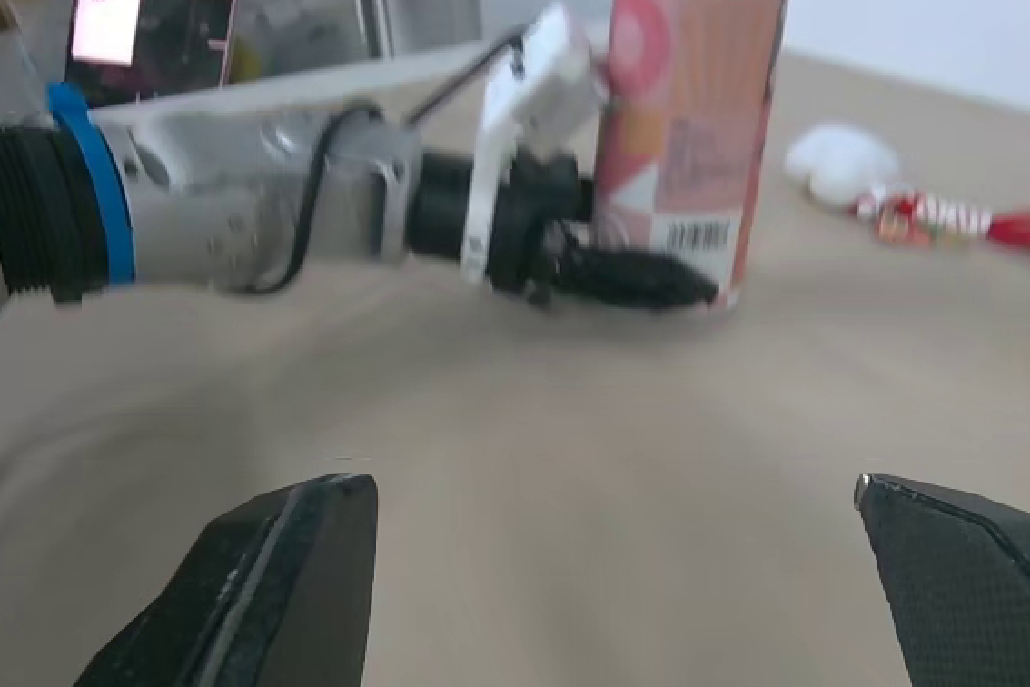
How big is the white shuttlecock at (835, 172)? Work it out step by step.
Real span: about 5.3 cm
Opposite edges: (811, 197), (873, 135)
Span in pixels = sqrt((873 - 811)^2 + (197 - 135)^2) = 88 px
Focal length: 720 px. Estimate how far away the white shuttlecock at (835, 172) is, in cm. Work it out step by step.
Distance = focal length * real span / span in pixels = 720 * 5.3 / 88 = 43.4 cm
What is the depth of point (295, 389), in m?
0.32
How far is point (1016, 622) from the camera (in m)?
0.07
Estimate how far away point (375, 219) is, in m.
0.32
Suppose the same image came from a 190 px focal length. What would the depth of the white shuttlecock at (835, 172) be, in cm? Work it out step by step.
Distance = focal length * real span / span in pixels = 190 * 5.3 / 88 = 11.4 cm
